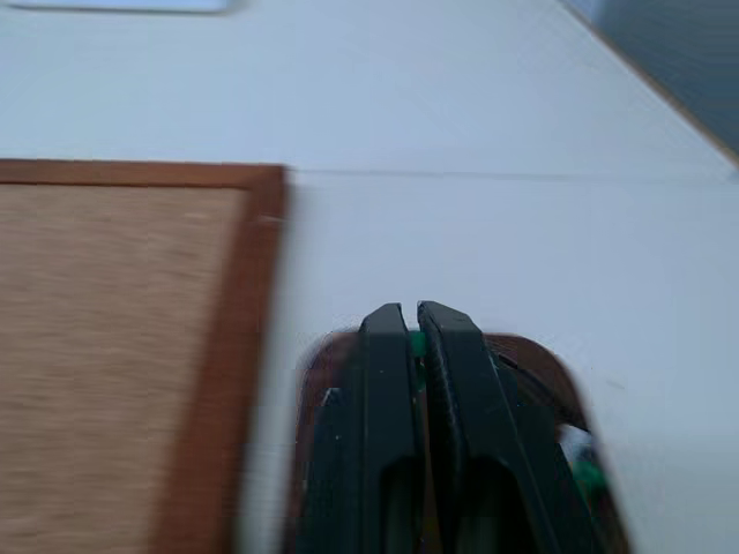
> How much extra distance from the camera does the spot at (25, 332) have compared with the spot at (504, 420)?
87 millimeters.
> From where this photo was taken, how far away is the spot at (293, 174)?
232 millimeters.
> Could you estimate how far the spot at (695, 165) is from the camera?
271 millimeters.
